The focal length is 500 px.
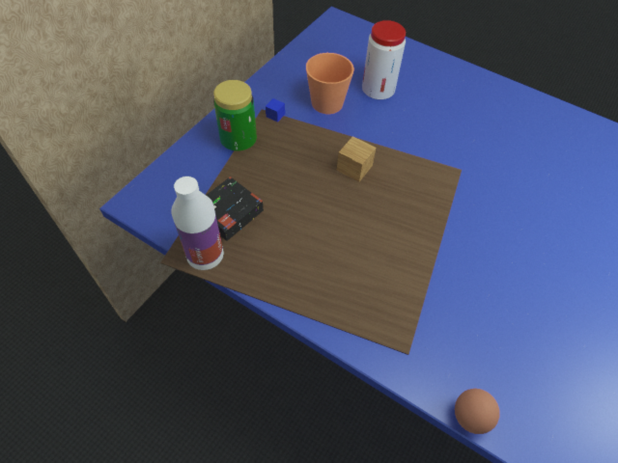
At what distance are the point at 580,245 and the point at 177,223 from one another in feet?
2.16

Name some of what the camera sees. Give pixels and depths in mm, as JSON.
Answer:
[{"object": "cube", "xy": [274, 110], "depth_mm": 954}, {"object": "bottle", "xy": [196, 225], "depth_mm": 687}, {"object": "jar", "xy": [235, 115], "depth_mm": 850}, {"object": "block", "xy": [355, 158], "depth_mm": 862}]

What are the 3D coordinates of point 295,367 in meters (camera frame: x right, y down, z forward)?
(-0.036, 0.383, 1.399)

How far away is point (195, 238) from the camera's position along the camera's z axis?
712 mm

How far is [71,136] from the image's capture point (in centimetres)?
96.9

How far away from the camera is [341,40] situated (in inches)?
44.66

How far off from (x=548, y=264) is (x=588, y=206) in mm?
162

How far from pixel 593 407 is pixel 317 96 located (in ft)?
2.26

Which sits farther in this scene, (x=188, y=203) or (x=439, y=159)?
(x=439, y=159)

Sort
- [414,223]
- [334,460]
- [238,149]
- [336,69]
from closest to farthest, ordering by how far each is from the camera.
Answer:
[414,223] < [238,149] < [336,69] < [334,460]

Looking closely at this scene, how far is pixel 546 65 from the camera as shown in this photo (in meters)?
2.20

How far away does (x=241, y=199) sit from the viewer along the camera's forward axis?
2.724 feet

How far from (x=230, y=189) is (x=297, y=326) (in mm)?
261

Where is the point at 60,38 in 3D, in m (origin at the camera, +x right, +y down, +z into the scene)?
(-0.417, -0.325, 0.847)

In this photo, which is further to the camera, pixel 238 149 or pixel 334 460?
pixel 334 460

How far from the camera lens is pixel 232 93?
84.7 centimetres

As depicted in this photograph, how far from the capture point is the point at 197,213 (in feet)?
2.23

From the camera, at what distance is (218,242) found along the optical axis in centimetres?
76.0
